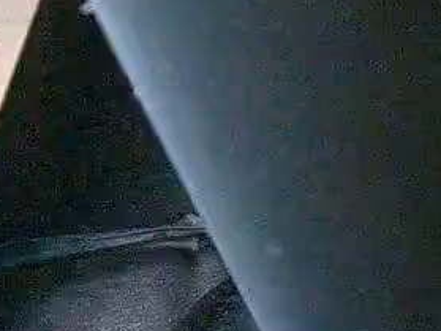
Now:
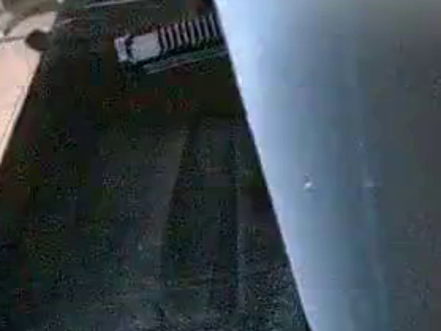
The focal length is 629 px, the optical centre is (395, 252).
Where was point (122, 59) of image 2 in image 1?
out of view
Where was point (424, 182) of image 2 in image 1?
moved
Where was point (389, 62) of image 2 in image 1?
moved
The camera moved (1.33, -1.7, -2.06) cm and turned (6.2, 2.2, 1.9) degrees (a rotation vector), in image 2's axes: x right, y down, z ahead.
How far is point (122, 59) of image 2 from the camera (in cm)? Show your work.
Same point in image 1: out of view, so can't triangulate
Depth ≈ 33.6 cm
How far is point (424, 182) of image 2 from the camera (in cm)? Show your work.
Same point in image 1: it moved, so can't triangulate
Depth ≈ 5.6 cm
